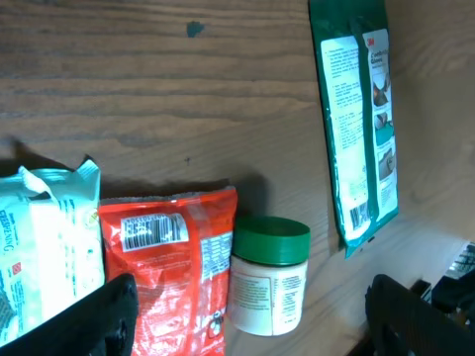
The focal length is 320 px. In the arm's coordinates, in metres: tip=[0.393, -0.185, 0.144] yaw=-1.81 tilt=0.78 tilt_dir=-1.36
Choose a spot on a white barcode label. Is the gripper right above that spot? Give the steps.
White barcode label: pixel (158, 228)
Spot straight below the gripper: (102, 210)
Gap right in the picture ≈ 0.033 m
Gap up in the picture ≈ -0.017 m
Picture right, in the arm's axes = (cos(yaw), sin(yaw)) = (cos(-1.81), sin(-1.81)) = (-0.237, -0.972)
Picture up, in the arm's axes = (-sin(yaw), cos(yaw)) = (0.972, -0.237)
Move = gap right * picture right + gap up * picture up = 0.033 * (-0.237, -0.972) + (-0.017) * (0.972, -0.237) = (-0.024, -0.028) m
Target = tip + move = (0.393, -0.185) + (-0.024, -0.028) = (0.369, -0.213) m
Length of the move = sqrt((-0.024)^2 + (-0.028)^2) = 0.037 m
Lined up (within 0.02 m)? 0.037 >= 0.02, so no
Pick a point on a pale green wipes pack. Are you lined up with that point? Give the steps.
Pale green wipes pack: pixel (15, 222)
Spot straight below the gripper: (102, 210)
Gap right in the picture ≈ -0.044 m
Gap up in the picture ≈ 0.002 m
Picture right, in the arm's axes = (cos(yaw), sin(yaw)) = (cos(-1.81), sin(-1.81)) = (-0.237, -0.972)
Picture up, in the arm's axes = (-sin(yaw), cos(yaw)) = (0.972, -0.237)
Move = gap right * picture right + gap up * picture up = -0.044 * (-0.237, -0.972) + 0.002 * (0.972, -0.237) = (0.012, 0.042) m
Target = tip + move = (0.393, -0.185) + (0.012, 0.042) = (0.405, -0.143) m
Length of the move = sqrt(0.012^2 + 0.042^2) = 0.044 m
Lined up (within 0.02 m)? 0.044 >= 0.02, so no
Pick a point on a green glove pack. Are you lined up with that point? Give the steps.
Green glove pack: pixel (349, 23)
Spot straight below the gripper: (102, 210)
Gap right in the picture ≈ 0.260 m
Gap up in the picture ≈ 0.164 m
Picture right, in the arm's axes = (cos(yaw), sin(yaw)) = (cos(-1.81), sin(-1.81)) = (-0.237, -0.972)
Picture up, in the arm's axes = (-sin(yaw), cos(yaw)) = (0.972, -0.237)
Move = gap right * picture right + gap up * picture up = 0.260 * (-0.237, -0.972) + 0.164 * (0.972, -0.237) = (0.098, -0.292) m
Target = tip + move = (0.393, -0.185) + (0.098, -0.292) = (0.491, -0.477) m
Length of the move = sqrt(0.098^2 + (-0.292)^2) = 0.308 m
Lined up (within 0.02 m)? 0.308 >= 0.02, so no
